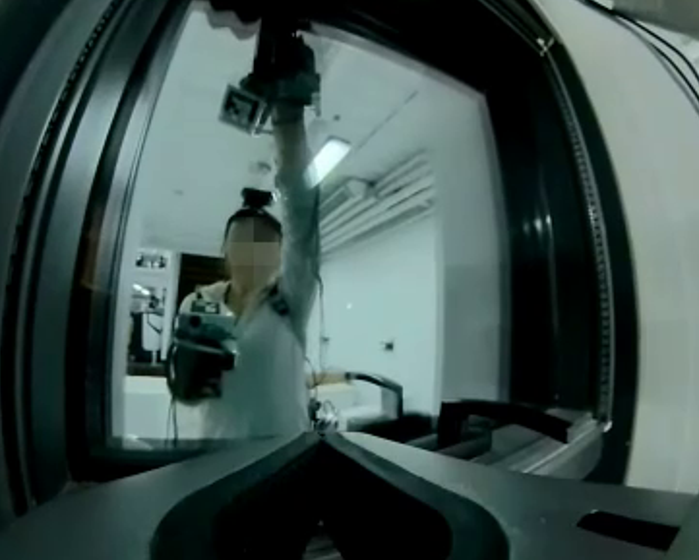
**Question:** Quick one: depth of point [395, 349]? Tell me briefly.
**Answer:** The camera is 3.29 metres from point [395, 349].

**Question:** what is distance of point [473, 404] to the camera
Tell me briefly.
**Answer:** Close to 0.25 metres.

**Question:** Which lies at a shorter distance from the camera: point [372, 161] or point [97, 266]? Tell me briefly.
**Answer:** Point [97, 266], it seems.

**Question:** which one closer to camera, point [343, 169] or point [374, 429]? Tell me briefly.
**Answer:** That's point [374, 429].

